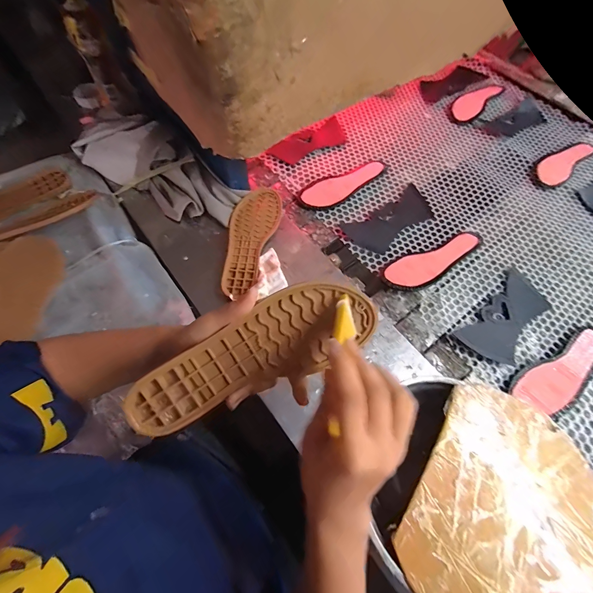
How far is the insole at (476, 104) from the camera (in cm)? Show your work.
Edge pixels: (453, 120), (497, 85)
True span ~ 15.3 cm
Span in the image = sqrt((497 - 453)**2 + (120 - 85)**2) = 56 px
Focal length ~ 290 px
Depth = focal length * true span / span in the image = 290 * 15.3 / 56 = 79.2 cm
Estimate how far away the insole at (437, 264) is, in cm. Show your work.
Edge pixels: (382, 280), (480, 241)
True span ~ 20.4 cm
Span in the image = sqrt((480 - 382)**2 + (280 - 241)**2) = 105 px
Depth = focal length * true span / span in the image = 290 * 20.4 / 105 = 56.3 cm
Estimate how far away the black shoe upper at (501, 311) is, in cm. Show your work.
Edge pixels: (536, 288), (478, 354)
True span ~ 15.7 cm
Span in the image = sqrt((536 - 478)**2 + (354 - 288)**2) = 88 px
Depth = focal length * true span / span in the image = 290 * 15.7 / 88 = 51.7 cm
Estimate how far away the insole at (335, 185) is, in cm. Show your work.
Edge pixels: (297, 200), (385, 169)
True span ~ 20.7 cm
Span in the image = sqrt((385 - 297)**2 + (200 - 169)**2) = 93 px
Depth = focal length * true span / span in the image = 290 * 20.7 / 93 = 64.5 cm
